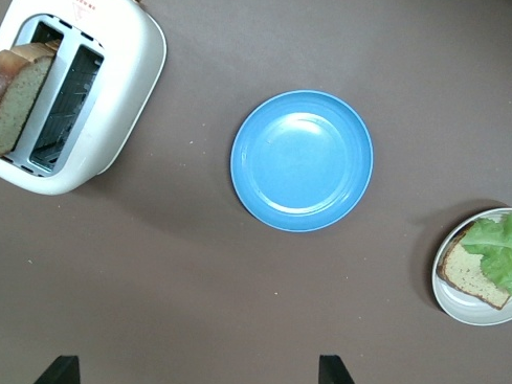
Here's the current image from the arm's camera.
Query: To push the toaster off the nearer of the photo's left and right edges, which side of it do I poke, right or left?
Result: right
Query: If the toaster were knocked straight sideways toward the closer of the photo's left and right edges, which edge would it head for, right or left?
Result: left
